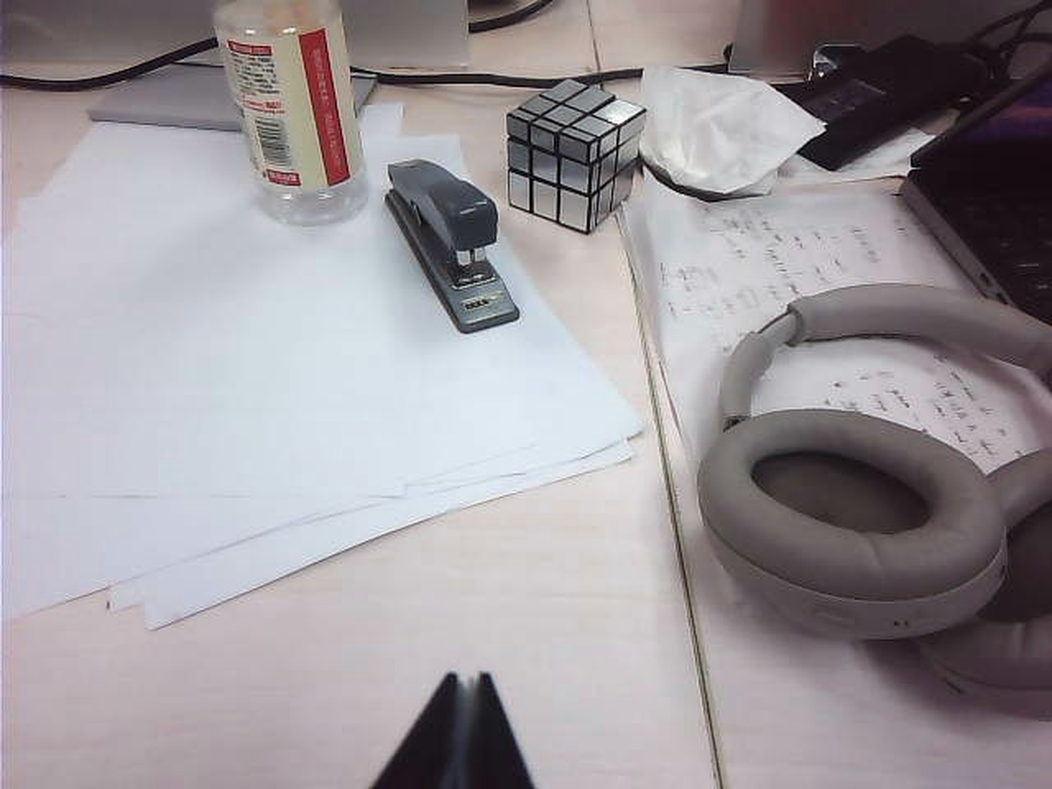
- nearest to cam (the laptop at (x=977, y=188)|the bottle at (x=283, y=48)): the bottle
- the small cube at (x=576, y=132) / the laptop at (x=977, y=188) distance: 243 mm
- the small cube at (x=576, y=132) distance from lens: 407 mm
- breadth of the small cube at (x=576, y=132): 78 mm
